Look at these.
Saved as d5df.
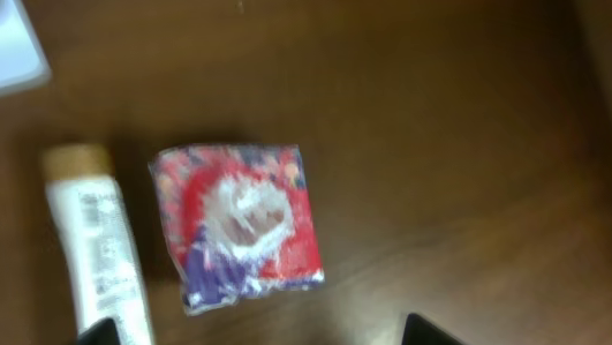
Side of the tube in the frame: left.
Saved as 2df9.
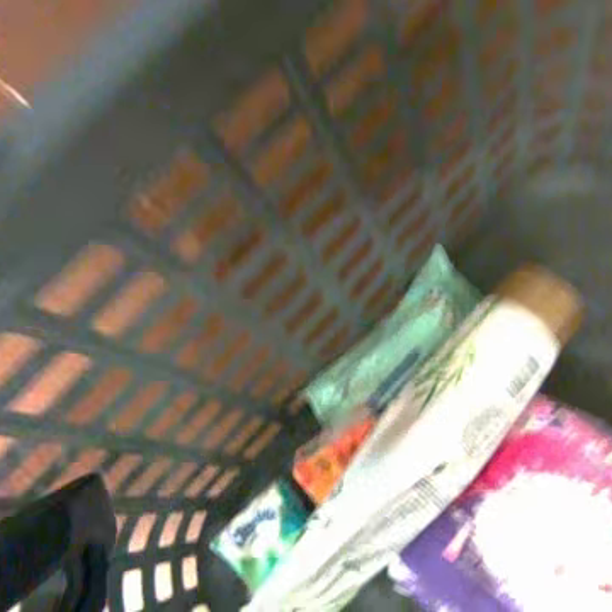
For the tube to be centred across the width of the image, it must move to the left.
